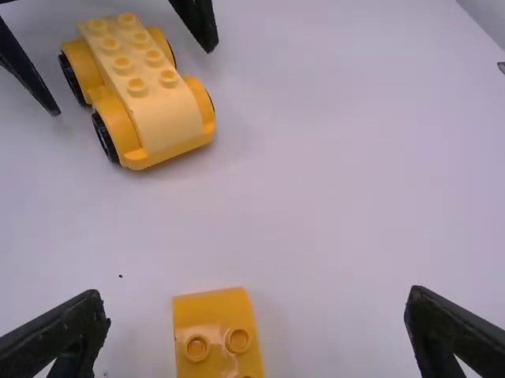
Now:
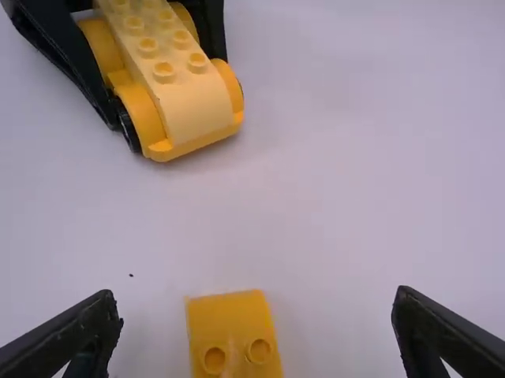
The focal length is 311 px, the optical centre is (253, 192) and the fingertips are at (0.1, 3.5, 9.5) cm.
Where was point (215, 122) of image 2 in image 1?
[186, 132]
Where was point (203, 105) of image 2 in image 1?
[173, 117]
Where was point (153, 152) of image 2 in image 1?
[129, 160]
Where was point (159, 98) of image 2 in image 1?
[133, 110]
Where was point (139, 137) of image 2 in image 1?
[115, 147]
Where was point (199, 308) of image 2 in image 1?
[183, 304]
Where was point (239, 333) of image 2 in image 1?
[220, 324]
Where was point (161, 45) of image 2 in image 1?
[134, 63]
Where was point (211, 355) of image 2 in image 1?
[193, 344]
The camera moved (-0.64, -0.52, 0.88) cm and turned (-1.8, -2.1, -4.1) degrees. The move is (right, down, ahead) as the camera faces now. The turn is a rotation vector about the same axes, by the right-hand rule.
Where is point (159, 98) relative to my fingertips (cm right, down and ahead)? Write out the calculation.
Same point in image 1: (133, 110)
Lens distortion: small
With the camera's turn undone = (133, 110) rotated by (1.8, 2.1, 4.1) degrees = (151, 93)
Shift in x = 151 - 159 = -8 px, too small to triangulate
Depth by eye ≈ 13.4 cm
Right of the camera = (x - centre x) * depth / focal length = (159 - 253) * 13.4 / 311 = -4.1 cm
Down from the camera = (y - centre y) * depth / focal length = (98 - 192) * 13.4 / 311 = -4.1 cm
From the fingertips = (right, down, depth) - fingertips = (-4.1, -4.1, 13.4) - (0.1, 3.5, 9.5) = (-4.2, -7.6, 3.9) cm
Between the fingers? no
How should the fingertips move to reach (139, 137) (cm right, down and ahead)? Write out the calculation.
Same point in image 1: (115, 147)
Lens distortion: small
With the camera's turn undone = (115, 147) rotated by (1.8, 2.1, 4.1) degrees = (132, 128)
Shift in y = 128 - 137 = -9 px, too small to triangulate
Depth by eye ≈ 14.1 cm
Right of the camera = (x - centre x) * depth / focal length = (139 - 253) * 14.1 / 311 = -5.2 cm
Down from the camera = (y - centre y) * depth / focal length = (137 - 192) * 14.1 / 311 = -2.5 cm
From the fingertips = (right, down, depth) - fingertips = (-5.2, -2.5, 14.1) - (0.1, 3.5, 9.5) = (-5.3, -6.0, 4.6) cm
Between the fingers? no
